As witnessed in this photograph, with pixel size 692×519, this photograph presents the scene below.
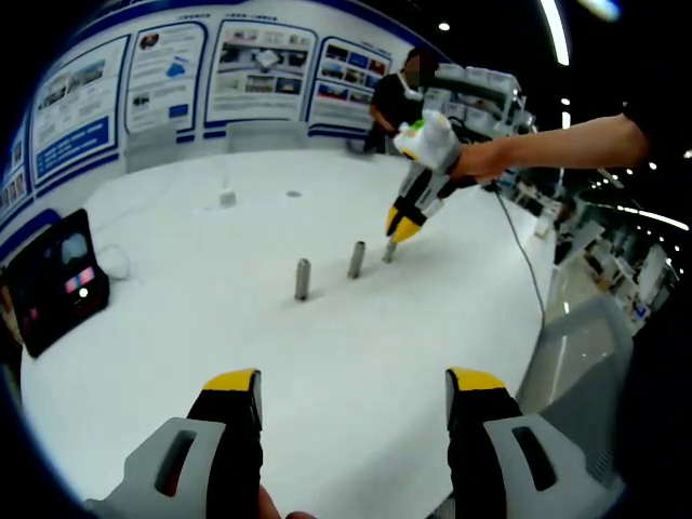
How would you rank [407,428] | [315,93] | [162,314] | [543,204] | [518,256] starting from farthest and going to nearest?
[543,204], [315,93], [518,256], [162,314], [407,428]

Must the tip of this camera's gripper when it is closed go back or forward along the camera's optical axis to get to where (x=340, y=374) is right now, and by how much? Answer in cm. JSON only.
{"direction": "forward", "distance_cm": 9.2}

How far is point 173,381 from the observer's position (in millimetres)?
151

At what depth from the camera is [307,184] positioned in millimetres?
609

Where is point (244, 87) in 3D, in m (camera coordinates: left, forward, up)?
(0.897, 1.369, 1.522)

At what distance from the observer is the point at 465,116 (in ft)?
6.301

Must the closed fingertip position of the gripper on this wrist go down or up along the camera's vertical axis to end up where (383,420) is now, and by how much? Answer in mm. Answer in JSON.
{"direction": "down", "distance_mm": 84}

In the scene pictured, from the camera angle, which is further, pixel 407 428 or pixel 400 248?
pixel 400 248

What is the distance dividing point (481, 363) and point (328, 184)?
59.1cm

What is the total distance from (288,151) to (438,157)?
899mm

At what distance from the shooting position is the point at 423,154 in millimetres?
257

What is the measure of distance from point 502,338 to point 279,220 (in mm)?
440

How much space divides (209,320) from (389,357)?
0.678 feet

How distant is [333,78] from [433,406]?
8.442 feet

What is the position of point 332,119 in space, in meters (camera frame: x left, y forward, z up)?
(0.183, 2.089, 1.547)

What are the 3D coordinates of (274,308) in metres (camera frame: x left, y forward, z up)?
(0.089, 0.256, -0.052)

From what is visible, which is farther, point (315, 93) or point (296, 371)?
point (315, 93)

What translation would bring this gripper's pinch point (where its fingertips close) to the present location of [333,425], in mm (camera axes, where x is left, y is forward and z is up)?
(18, 48, -81)

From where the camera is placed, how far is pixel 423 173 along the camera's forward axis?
0.312 m

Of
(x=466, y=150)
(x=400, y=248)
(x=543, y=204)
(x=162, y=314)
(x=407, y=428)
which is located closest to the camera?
(x=407, y=428)

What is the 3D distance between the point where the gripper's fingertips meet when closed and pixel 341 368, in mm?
108

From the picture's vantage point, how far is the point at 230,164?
68.9cm

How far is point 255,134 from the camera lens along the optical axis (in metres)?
0.869

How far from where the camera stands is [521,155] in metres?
0.226

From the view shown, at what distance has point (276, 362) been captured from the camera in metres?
0.203

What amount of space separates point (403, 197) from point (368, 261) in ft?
0.382

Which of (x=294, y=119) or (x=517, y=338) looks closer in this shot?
(x=517, y=338)
